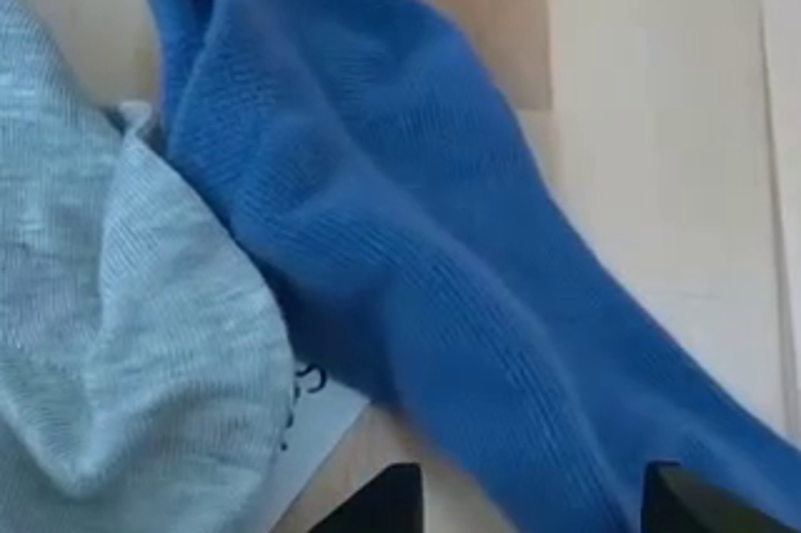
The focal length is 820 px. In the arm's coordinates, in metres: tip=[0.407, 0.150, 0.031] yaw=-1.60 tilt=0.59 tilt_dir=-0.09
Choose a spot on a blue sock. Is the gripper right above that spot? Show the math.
Blue sock: at (441, 306)
Where the gripper would land: (519, 506)
Offset right in the image: about -0.012 m
Offset up in the image: about 0.029 m
Image right, in the arm's axes = (cos(yaw), sin(yaw)) = (cos(-1.60), sin(-1.60)) = (-0.029, -1.000)
Image up, in the arm's axes = (-sin(yaw), cos(yaw)) = (1.000, -0.029)
Move = offset right * image right + offset up * image up = -0.012 * (-0.029, -1.000) + 0.029 * (1.000, -0.029) = (0.029, 0.011) m
New position = tip + move = (0.407, 0.150) + (0.029, 0.011) = (0.436, 0.161) m
Distance to move = sqrt(0.029^2 + 0.011^2) = 0.031 m
Lined up (within 0.02 m)? 0.031 >= 0.02, so no
